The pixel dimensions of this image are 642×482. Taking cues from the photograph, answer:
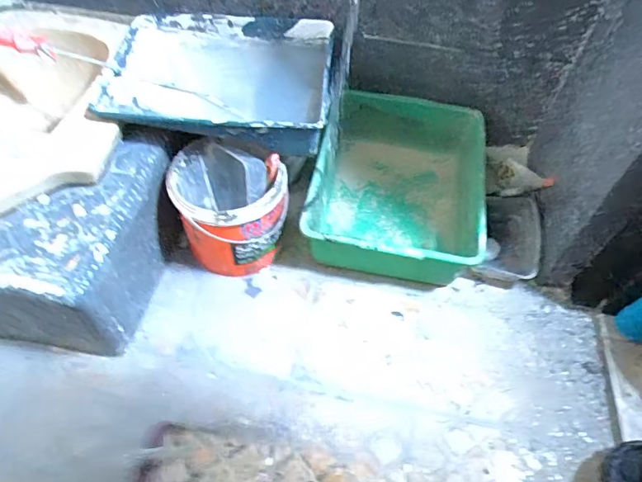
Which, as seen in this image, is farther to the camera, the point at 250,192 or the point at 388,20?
the point at 388,20

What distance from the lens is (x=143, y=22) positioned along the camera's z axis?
867 mm

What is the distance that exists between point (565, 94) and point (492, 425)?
62.6 centimetres

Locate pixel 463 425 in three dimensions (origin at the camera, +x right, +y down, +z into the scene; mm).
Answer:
(219, 284, 731)

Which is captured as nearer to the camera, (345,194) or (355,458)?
(355,458)

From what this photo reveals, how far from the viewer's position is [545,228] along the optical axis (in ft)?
2.789

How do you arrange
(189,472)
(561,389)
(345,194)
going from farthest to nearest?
1. (345,194)
2. (561,389)
3. (189,472)

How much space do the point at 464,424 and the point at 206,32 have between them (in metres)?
0.807

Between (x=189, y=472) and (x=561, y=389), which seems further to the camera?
(x=561, y=389)

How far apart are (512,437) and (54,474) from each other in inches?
25.97

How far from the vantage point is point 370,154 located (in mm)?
1048

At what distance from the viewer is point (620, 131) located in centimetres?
66.9

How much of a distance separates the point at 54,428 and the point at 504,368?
27.55 inches

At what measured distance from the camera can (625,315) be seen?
756 millimetres

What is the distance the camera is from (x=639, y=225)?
2.235 feet

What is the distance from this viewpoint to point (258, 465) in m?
0.687

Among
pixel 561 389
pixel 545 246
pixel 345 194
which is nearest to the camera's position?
pixel 561 389

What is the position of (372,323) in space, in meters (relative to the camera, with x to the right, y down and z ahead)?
(0.090, 0.143, 0.825)

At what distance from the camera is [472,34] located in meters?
0.879

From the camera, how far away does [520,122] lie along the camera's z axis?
1.015 metres

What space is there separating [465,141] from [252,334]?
0.588 m

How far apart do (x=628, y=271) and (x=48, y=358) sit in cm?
92.3

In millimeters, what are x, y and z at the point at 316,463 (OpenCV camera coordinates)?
(-7, 323, 691)
